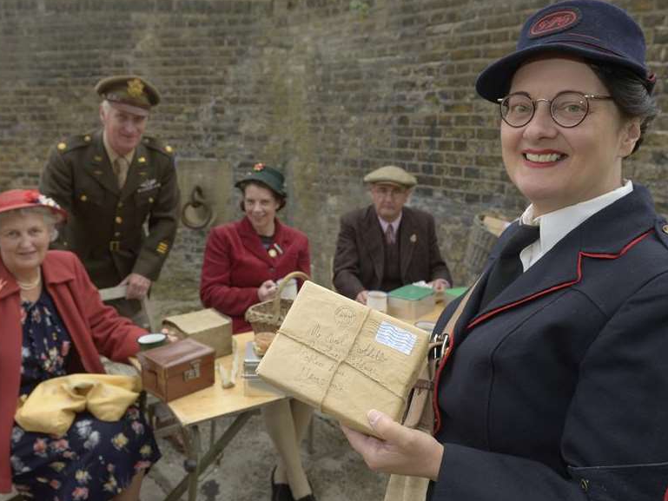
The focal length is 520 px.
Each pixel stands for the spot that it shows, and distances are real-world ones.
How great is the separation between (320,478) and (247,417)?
3.39 ft

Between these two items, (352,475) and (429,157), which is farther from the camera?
(429,157)

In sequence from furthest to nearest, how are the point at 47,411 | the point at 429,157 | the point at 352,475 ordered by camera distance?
the point at 429,157, the point at 352,475, the point at 47,411

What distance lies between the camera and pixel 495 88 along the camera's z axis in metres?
1.28

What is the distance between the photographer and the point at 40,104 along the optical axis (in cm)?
739

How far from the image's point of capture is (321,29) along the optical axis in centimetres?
636

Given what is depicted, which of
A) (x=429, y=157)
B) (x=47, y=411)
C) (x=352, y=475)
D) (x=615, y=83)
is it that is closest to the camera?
(x=615, y=83)

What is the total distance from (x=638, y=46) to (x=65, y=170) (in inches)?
142

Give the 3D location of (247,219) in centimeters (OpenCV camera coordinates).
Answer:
(-60, -21, 356)

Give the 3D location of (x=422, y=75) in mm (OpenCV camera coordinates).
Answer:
(910, -1809, 5414)

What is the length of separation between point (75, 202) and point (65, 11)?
185 inches

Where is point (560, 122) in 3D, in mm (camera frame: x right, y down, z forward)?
(473, -267, 1108)

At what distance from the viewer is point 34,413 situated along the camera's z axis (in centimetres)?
226

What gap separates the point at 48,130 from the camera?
7.46 m

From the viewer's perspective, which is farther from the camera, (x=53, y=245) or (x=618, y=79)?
(x=53, y=245)

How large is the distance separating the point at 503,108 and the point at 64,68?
24.9 feet

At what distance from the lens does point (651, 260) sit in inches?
39.7

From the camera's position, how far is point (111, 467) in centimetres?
234

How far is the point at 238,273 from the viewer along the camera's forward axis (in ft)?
11.6

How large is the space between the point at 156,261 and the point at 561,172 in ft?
10.9

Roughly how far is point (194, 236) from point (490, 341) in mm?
6847

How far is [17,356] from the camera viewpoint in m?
2.39

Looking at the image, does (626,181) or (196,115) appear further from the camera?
(196,115)
